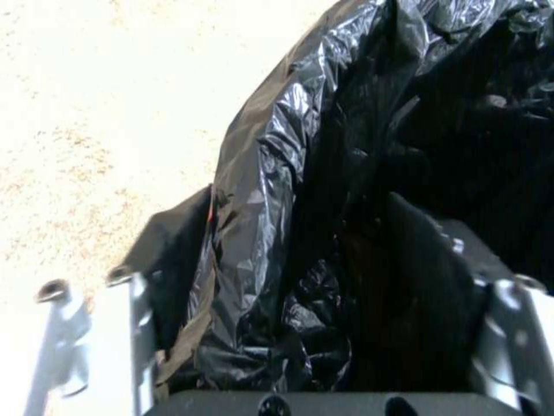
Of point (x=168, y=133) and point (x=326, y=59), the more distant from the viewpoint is point (x=168, y=133).
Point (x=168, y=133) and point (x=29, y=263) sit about sixteen centimetres from each other.
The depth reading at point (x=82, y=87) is twenty-nine centimetres.
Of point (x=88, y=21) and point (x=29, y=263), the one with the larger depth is point (x=88, y=21).
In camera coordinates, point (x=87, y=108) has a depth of twenty-nine centimetres.
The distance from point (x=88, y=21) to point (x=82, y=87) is six centimetres.
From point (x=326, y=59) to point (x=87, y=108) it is twenty-seven centimetres.
